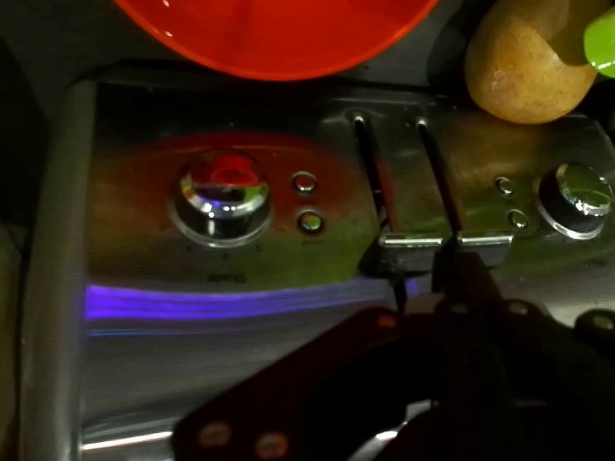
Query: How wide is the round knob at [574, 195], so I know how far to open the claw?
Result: 36 mm, roughly.
